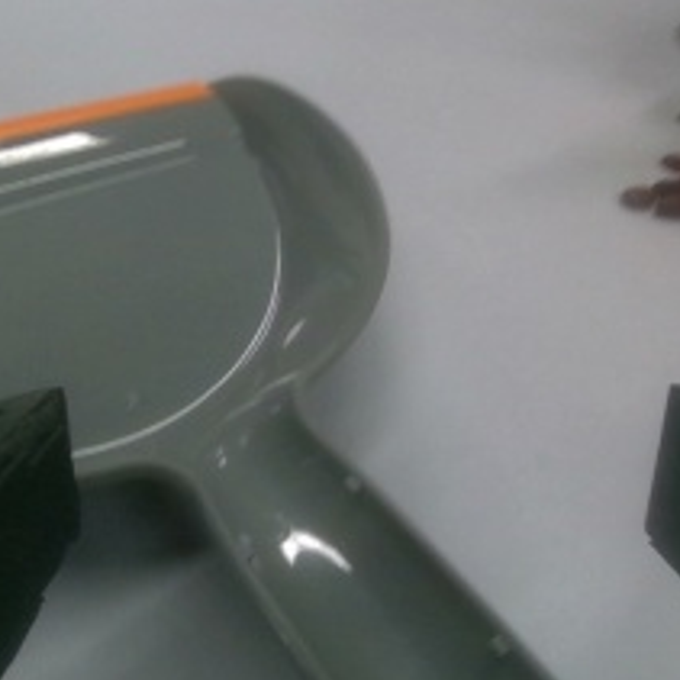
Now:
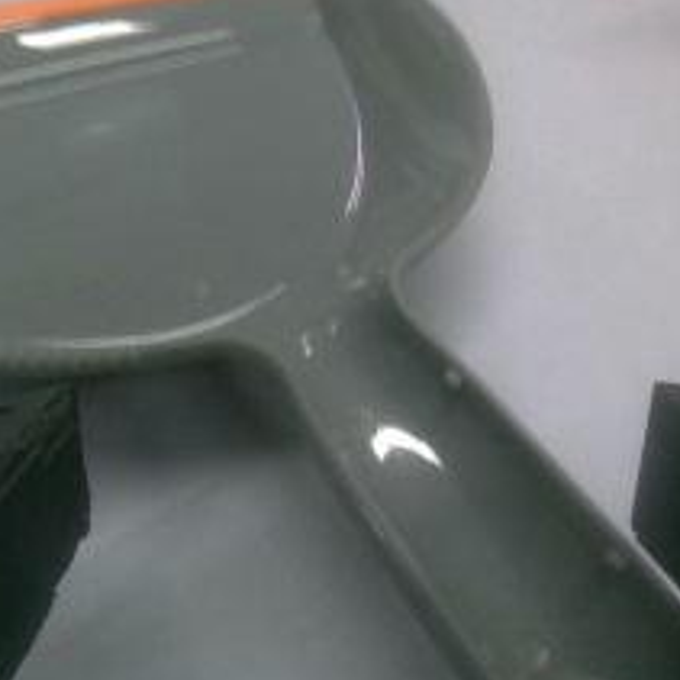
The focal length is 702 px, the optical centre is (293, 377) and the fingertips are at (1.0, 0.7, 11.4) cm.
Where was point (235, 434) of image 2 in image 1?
[162, 549]
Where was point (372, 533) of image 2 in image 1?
[277, 636]
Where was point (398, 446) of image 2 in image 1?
[307, 548]
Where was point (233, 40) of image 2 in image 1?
[185, 149]
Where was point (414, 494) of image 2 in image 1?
[320, 594]
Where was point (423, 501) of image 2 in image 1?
[329, 600]
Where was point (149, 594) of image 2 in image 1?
out of view
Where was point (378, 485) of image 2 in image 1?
[285, 588]
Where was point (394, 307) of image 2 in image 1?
[298, 421]
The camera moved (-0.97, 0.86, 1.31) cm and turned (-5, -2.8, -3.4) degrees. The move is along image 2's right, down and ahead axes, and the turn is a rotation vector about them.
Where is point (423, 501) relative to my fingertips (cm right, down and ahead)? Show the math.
In image 1: (329, 600)
Lens distortion: small
With the camera's turn undone = (329, 600) rotated by (5, 2.8, 3.4) degrees = (351, 538)
Disparity in x = 351 - 423 = -72 px
Pixels from centre = 351 - 293 = 58 px
Depth = (focal length * move right - pixels from centre * move ahead) / disparity = (702 * (-0.97) - 58 * 1.31) / (-72) = (-680.94 - 75.98) / (-72) = -756.92 / (-72) = 10.5 cm
Right of the camera = (x - centre x) * depth / focal length = (423 - 293) * 10.5 / 702 = 1.9 cm
Down from the camera = (y - centre y) * depth / focal length = (501 - 377) * 10.5 / 702 = 1.9 cm
Offset = (right, down, depth) - fingertips = (1.9, 1.9, 10.5) - (1.0, 0.7, 11.4) = (0.9, 1.2, -0.9) cm
Between the fingers? yes
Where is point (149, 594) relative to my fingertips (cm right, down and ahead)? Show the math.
In image 1: out of view, so can't triangulate
Depth ~ 12.2 cm
Right of the camera = (x - centre x) * depth / focal length = (149 - 293) * 12.2 / 702 = -2.5 cm
Down from the camera = (y - centre y) * depth / focal length = (594 - 377) * 12.2 / 702 = 3.8 cm
Offset = (right, down, depth) - fingertips = (-2.5, 3.8, 12.2) - (1.0, 0.7, 11.4) = (-3.5, 3.1, 0.8) cm
Between the fingers? no
